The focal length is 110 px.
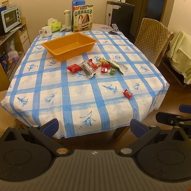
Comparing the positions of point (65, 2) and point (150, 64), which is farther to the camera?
point (65, 2)

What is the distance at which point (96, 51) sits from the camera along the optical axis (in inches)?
24.13

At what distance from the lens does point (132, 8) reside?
3.308ft

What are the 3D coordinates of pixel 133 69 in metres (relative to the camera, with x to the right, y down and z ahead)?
(0.194, -0.133, 0.528)

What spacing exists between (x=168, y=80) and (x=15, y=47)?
255.4 cm

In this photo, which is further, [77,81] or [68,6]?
[68,6]

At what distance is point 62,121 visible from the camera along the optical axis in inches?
12.82

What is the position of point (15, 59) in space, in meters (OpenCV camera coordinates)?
(-0.972, -0.433, 1.026)

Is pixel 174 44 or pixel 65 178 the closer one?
pixel 65 178

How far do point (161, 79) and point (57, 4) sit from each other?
156.1 cm

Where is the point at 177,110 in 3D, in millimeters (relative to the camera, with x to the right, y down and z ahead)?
(1220, 238, 1284)

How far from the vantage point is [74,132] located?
1.090 ft

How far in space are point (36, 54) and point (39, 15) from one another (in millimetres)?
1132

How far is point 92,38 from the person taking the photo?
0.592 meters

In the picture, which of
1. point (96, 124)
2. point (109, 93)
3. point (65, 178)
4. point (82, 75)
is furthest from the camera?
point (82, 75)

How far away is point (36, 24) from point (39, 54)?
116.1 centimetres

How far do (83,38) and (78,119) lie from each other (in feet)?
1.739

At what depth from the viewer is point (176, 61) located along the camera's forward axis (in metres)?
1.601

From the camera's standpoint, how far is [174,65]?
1666mm

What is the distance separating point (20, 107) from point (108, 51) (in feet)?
1.840

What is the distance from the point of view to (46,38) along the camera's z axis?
2.416 feet

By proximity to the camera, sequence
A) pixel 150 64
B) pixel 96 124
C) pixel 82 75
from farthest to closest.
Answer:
pixel 150 64
pixel 82 75
pixel 96 124

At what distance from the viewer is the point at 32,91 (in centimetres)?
39.3
